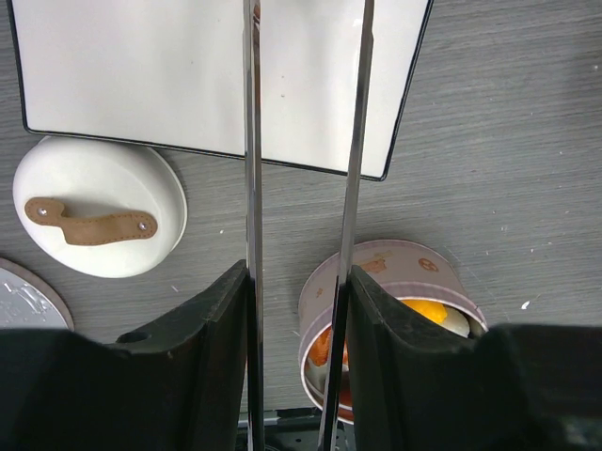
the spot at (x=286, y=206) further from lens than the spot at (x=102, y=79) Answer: yes
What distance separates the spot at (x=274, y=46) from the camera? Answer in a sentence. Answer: In camera coordinates, the spot at (x=274, y=46) has a depth of 20.3 centimetres.
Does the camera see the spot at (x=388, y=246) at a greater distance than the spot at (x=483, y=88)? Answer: yes
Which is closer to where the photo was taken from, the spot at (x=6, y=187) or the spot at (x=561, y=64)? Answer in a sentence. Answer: Looking at the spot at (x=6, y=187) and the spot at (x=561, y=64), what sits nearer the lens is the spot at (x=561, y=64).
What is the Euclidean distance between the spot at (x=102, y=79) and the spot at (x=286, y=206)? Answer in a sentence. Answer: Going straight from the spot at (x=102, y=79) to the spot at (x=286, y=206) covers 13.4 centimetres.
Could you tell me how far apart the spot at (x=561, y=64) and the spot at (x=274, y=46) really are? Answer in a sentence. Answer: The real-world distance between the spot at (x=561, y=64) and the spot at (x=274, y=46) is approximately 17.1 centimetres.
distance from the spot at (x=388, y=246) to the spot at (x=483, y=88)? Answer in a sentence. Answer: The spot at (x=388, y=246) and the spot at (x=483, y=88) sit about 11.9 centimetres from each other.
